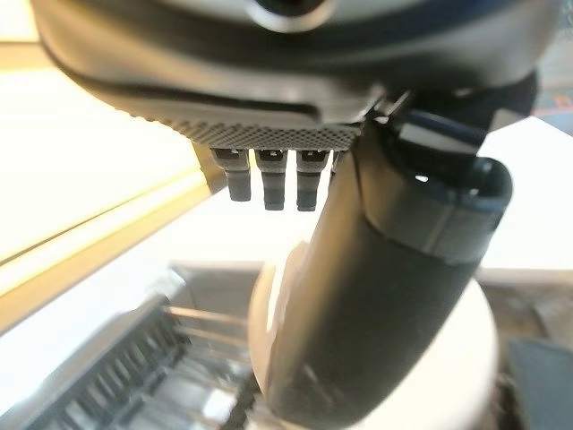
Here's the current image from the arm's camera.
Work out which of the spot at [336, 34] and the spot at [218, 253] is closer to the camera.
the spot at [336, 34]
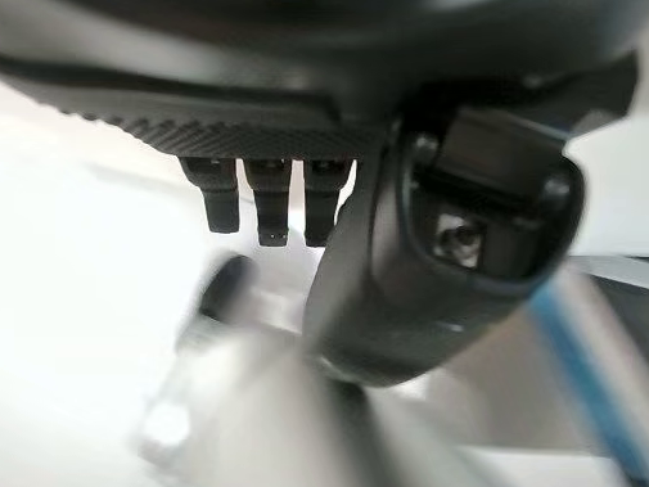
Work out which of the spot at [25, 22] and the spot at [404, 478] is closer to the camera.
the spot at [25, 22]
